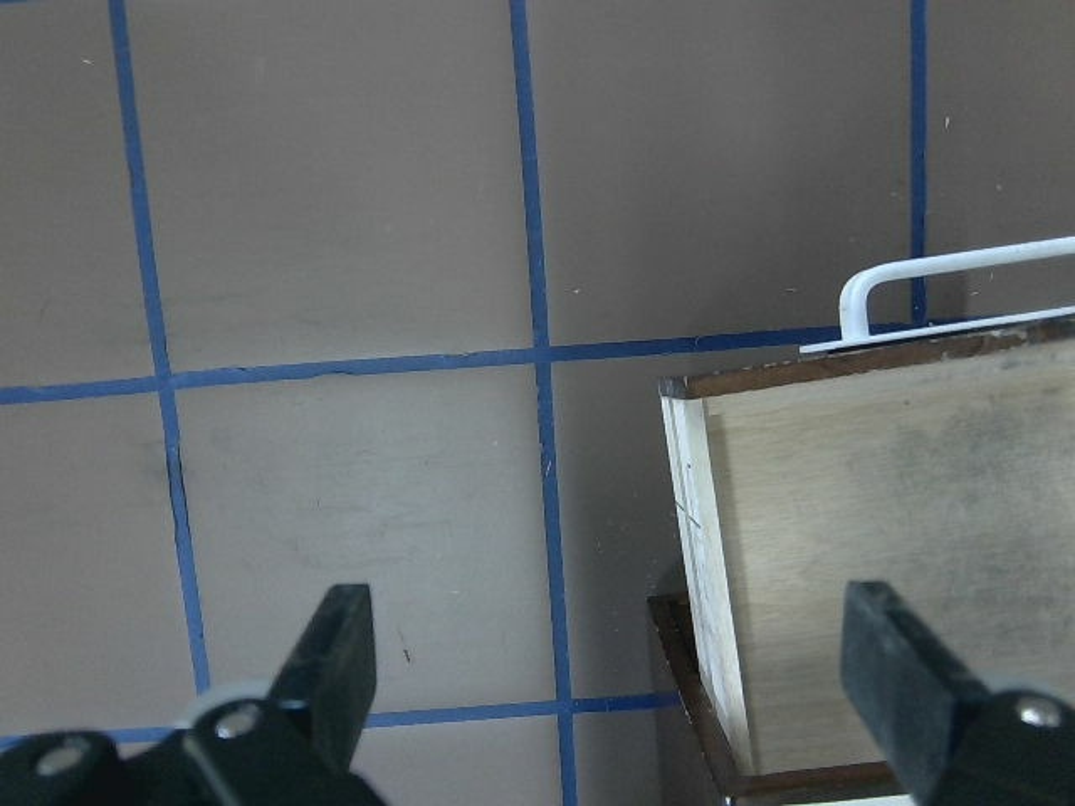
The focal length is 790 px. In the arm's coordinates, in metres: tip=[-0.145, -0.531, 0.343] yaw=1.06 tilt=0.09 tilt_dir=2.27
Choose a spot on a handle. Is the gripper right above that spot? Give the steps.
Handle: at (998, 256)
Going straight down, the gripper lands at: (563, 398)
Offset right in the image ≈ 0.192 m
Offset up in the image ≈ 0.078 m
Image right, in the arm's axes = (cos(yaw), sin(yaw)) = (cos(1.06), sin(1.06)) = (0.489, 0.872)
Image up, in the arm's axes = (-sin(yaw), cos(yaw)) = (-0.872, 0.489)
Move = offset right * image right + offset up * image up = 0.192 * (0.489, 0.872) + 0.078 * (-0.872, 0.489) = (0.026, 0.206) m
Target = tip + move = (-0.145, -0.531) + (0.026, 0.206) = (-0.119, -0.325) m
Length of the move = sqrt(0.026^2 + 0.206^2) = 0.208 m
Lined up (within 0.02 m)? 0.208 >= 0.02, so no
